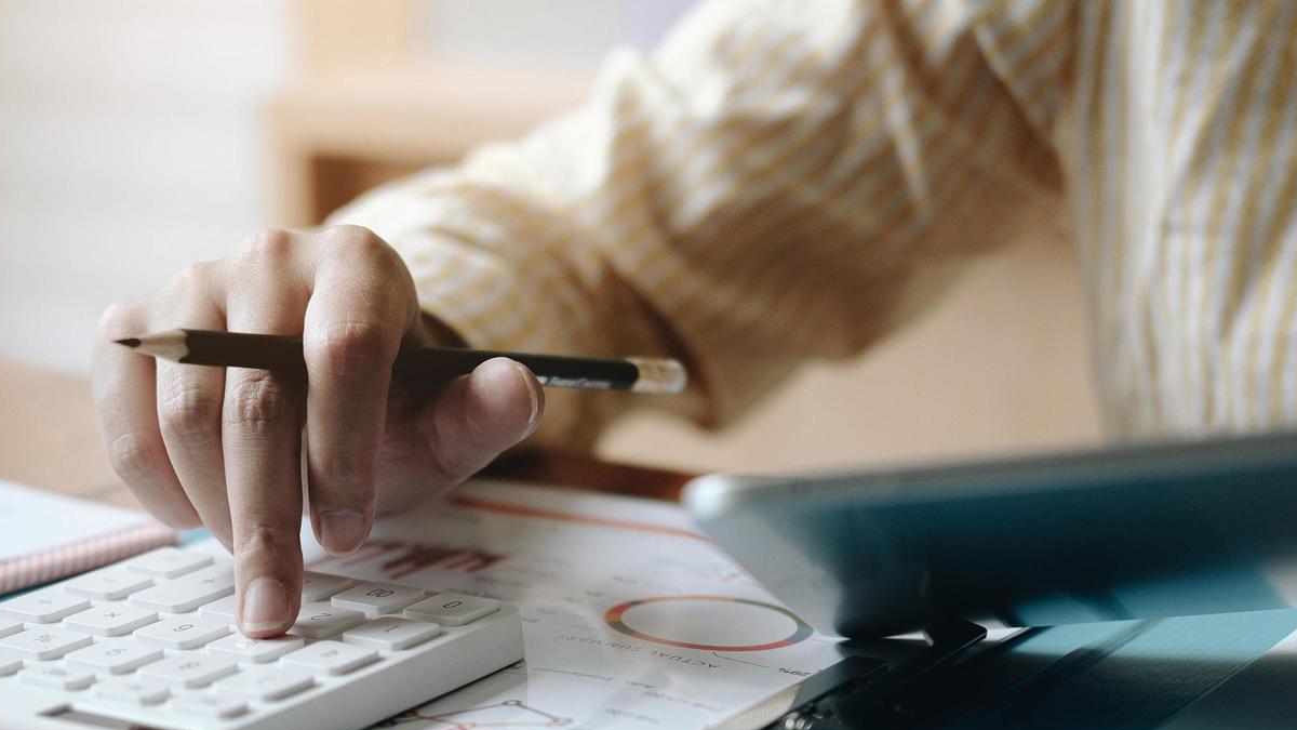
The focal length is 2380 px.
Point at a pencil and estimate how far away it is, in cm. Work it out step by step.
Pixel: (411, 362)
Opposite edges: (117, 340), (681, 379)
Span in pixels = √((681 − 117)² + (379 − 340)²) = 565 px
Real span ≈ 14.5 cm
Distance = focal length × real span ÷ span in pixels = 2380 × 14.5 ÷ 565 = 61.1 cm
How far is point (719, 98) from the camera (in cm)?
80.7
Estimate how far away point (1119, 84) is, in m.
0.808
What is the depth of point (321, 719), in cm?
48.5
